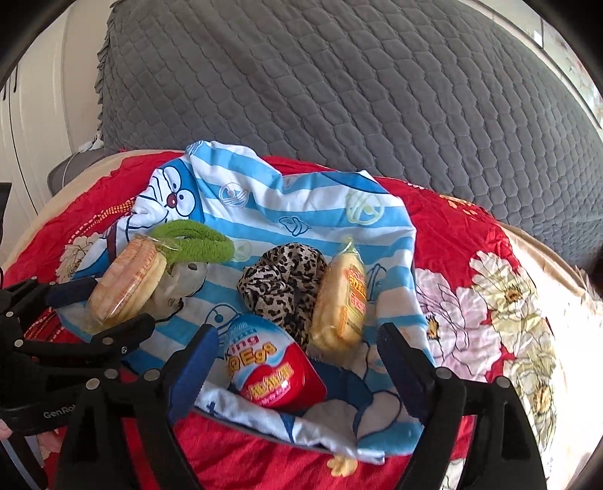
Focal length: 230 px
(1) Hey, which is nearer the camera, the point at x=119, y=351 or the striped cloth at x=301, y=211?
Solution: the point at x=119, y=351
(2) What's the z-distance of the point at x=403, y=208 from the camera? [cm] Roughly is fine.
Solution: around 20 cm
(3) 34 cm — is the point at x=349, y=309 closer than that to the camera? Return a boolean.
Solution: true
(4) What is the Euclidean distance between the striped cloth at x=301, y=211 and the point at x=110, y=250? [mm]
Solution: around 208 mm
